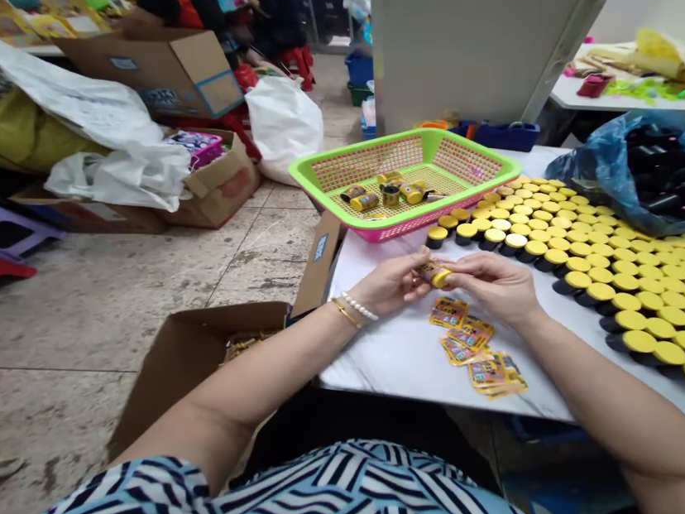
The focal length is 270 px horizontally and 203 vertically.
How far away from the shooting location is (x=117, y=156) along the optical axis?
53.42 inches

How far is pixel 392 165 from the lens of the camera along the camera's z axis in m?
0.559

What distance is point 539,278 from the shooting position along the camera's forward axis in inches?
14.53

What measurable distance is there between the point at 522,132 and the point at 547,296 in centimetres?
57.2

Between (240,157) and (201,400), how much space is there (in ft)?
4.934

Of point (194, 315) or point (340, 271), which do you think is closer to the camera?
point (340, 271)

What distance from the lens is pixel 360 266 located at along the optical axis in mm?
434

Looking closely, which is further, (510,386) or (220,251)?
(220,251)

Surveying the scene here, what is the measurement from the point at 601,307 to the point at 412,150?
50.8 cm

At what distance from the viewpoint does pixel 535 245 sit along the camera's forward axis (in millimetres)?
361

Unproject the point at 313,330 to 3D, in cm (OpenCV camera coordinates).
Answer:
(-3.0, 10.8, 30.9)

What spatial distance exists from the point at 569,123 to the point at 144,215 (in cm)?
189.4

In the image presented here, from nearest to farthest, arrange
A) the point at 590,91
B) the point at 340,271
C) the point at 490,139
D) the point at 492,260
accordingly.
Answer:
1. the point at 492,260
2. the point at 340,271
3. the point at 490,139
4. the point at 590,91

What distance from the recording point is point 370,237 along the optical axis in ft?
1.471

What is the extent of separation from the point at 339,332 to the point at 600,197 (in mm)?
528

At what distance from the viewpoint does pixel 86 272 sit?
1.579 meters

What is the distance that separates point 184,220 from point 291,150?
712mm

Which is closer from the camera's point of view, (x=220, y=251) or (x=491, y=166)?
(x=491, y=166)

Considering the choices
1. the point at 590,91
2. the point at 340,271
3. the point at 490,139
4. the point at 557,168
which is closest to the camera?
the point at 340,271

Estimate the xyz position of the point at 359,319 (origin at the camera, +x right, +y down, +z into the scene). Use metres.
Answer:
(0.022, 0.099, 0.323)

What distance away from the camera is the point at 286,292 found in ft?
3.978

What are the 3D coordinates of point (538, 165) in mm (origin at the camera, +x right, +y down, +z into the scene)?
(464, -290, 558)

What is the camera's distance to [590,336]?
1.005 ft
